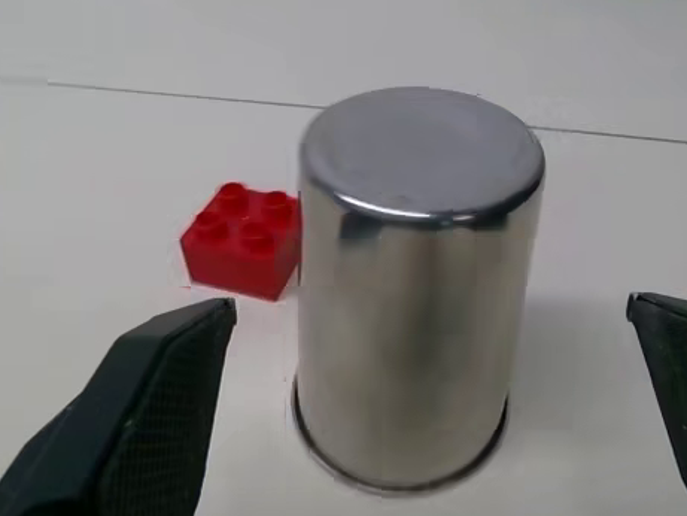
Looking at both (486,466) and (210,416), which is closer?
(210,416)

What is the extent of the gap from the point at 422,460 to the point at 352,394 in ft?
0.084

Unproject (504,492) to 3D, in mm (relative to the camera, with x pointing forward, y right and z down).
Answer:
(137, 38, 56)

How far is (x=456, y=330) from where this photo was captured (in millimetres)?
118

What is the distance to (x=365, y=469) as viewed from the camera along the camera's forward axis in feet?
0.466

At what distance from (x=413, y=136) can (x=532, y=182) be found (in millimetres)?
26

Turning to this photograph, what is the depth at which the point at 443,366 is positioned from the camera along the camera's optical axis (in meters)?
0.122

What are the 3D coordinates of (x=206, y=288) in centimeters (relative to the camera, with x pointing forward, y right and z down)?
(20.5, -4.7, 1.1)

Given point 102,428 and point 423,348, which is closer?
point 102,428

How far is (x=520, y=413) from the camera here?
0.151m

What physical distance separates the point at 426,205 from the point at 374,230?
0.034 feet

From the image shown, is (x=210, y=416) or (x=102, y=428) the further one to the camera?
(x=210, y=416)

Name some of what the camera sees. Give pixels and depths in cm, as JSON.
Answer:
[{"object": "red block", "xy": [243, 237], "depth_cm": 18.8}]

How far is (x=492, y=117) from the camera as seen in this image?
0.127m

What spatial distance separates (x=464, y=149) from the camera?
11.8cm

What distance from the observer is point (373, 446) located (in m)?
0.137

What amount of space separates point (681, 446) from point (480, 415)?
0.189ft

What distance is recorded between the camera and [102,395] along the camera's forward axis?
6.8 cm
